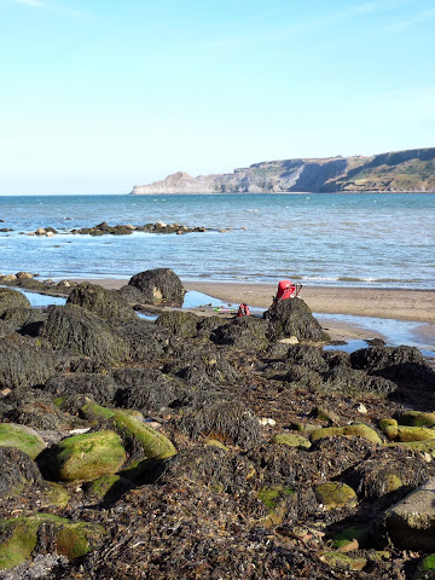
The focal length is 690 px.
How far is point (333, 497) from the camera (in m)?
6.129
